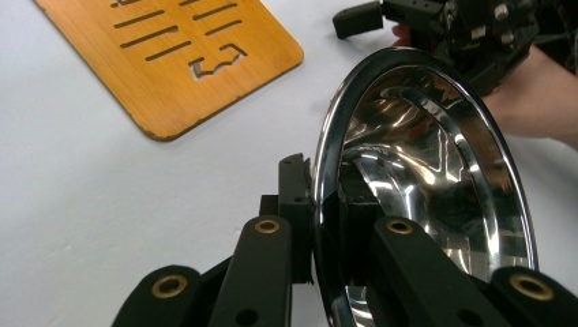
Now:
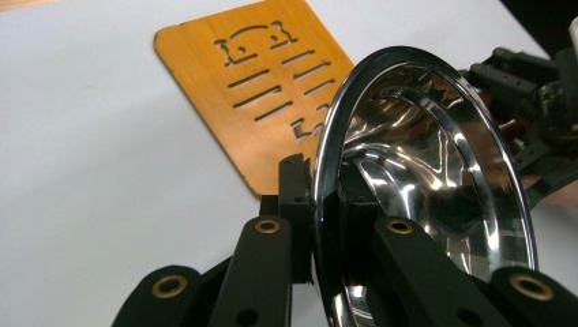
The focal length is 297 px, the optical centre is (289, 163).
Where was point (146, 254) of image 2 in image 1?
[8, 197]
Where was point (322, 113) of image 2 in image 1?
[227, 54]
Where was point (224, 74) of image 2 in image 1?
[109, 14]
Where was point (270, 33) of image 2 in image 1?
out of view
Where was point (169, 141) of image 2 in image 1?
[41, 81]
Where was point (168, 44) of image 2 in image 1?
out of view
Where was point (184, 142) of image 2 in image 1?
[60, 82]
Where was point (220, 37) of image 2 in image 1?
out of view
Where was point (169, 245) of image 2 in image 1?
[39, 187]
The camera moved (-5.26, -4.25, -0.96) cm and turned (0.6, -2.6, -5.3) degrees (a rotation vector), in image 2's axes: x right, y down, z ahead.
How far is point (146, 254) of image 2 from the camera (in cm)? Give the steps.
Match in image 1: (8, 197)
Lens distortion: small
Without the rotation = (8, 197) rotated by (-0.6, 2.6, 5.3) degrees = (30, 174)
Disparity in x = 30 - 146 = -116 px
Pixels from centre = 30 - 289 = -259 px
Depth = (focal length × move right - pixels from centre × move ahead) / disparity = (297 × (-5.26) - (-259) × (-0.96)) / (-116) = (-1562.22 - 248.64) / (-116) = -1810.86 / (-116) = 15.6 cm
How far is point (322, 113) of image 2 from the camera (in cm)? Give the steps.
Match in image 1: (227, 54)
Lens distortion: small
Without the rotation = (227, 54) rotated by (-0.6, 2.6, 5.3) degrees = (251, 54)
Disparity in x = 251 - 322 = -71 px
Pixels from centre = 251 - 289 = -38 px
Depth = (focal length × move right - pixels from centre × move ahead) / disparity = (297 × (-5.26) - (-38) × (-0.96)) / (-71) = (-1562.22 - 36.48) / (-71) = -1598.7 / (-71) = 22.5 cm
